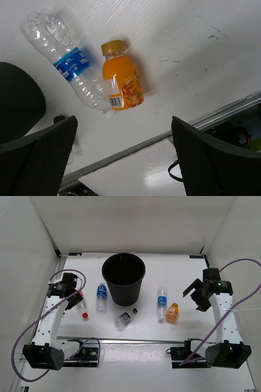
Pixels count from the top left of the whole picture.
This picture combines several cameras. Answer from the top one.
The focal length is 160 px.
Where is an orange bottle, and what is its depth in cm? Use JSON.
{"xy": [121, 84], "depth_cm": 26.4}
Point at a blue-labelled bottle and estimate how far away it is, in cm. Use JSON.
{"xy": [69, 65], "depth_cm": 28.0}
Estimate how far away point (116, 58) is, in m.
0.268
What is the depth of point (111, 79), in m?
0.266
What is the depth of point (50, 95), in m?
0.411
